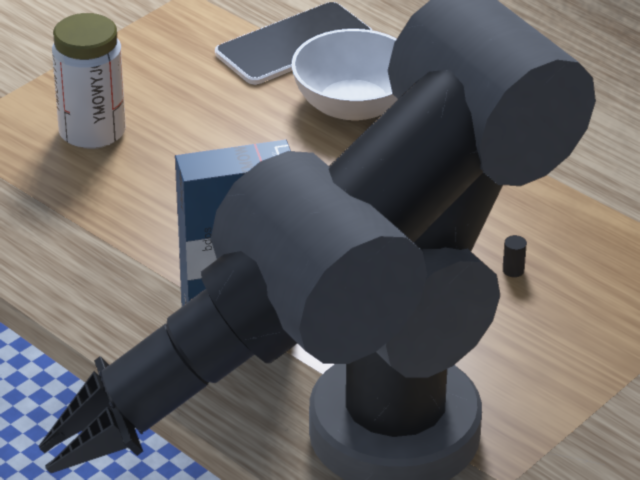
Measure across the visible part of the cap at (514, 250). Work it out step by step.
Actual span ≈ 3.5 cm
Endpoints: (512, 276), (516, 235)
Span in the image = √((516 - 512)² + (276 - 235)²) = 41 px
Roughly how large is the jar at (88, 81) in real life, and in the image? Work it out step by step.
Actual span ≈ 12.3 cm
Endpoints: (84, 13), (92, 148)
Span in the image = √((92 - 84)² + (148 - 13)²) = 135 px
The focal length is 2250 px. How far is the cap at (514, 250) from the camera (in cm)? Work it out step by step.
Distance from the camera = focal length × actual span / span in the image = 2250 × 3.5 / 41 = 192.1 cm
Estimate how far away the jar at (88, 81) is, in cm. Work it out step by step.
Distance from the camera = focal length × actual span / span in the image = 2250 × 12.3 / 135 = 205.0 cm
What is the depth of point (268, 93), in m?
2.118
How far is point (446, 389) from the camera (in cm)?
175.0
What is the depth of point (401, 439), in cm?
170.6
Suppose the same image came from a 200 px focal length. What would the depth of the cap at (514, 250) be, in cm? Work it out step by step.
Distance from the camera = focal length × actual span / span in the image = 200 × 3.5 / 41 = 17.1 cm
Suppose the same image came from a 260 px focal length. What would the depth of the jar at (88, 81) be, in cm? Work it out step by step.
Distance from the camera = focal length × actual span / span in the image = 260 × 12.3 / 135 = 23.7 cm
